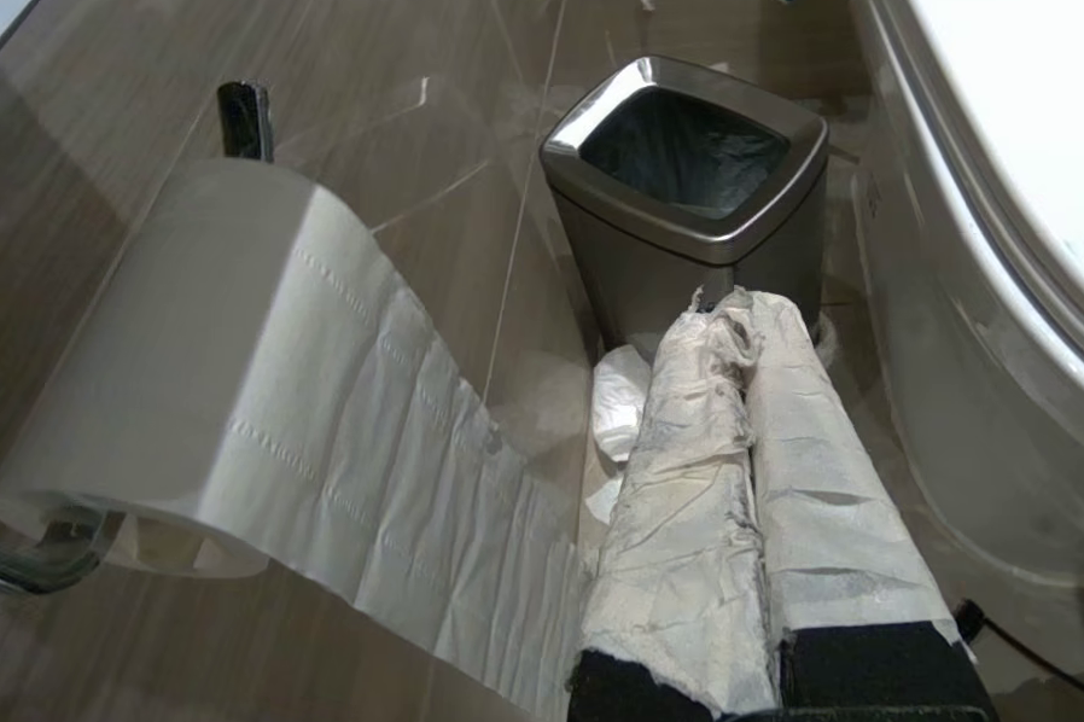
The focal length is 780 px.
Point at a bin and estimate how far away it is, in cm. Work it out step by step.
Location: (686, 157)
Endpoints: (562, 222), (824, 177)
Size in pixels = sqrt((824 - 562)^2 + (222 - 177)^2) = 266 px
Actual size ≈ 23.8 cm
Depth = focal length * actual size / size in pixels = 780 * 23.8 / 266 = 69.8 cm
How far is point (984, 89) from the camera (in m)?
0.43
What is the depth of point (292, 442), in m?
0.20
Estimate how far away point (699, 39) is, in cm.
107.3
